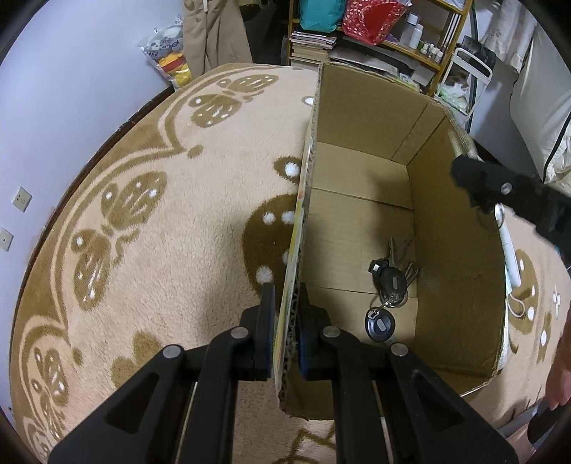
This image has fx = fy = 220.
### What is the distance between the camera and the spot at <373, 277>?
19cm.

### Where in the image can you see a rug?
<161, 214>

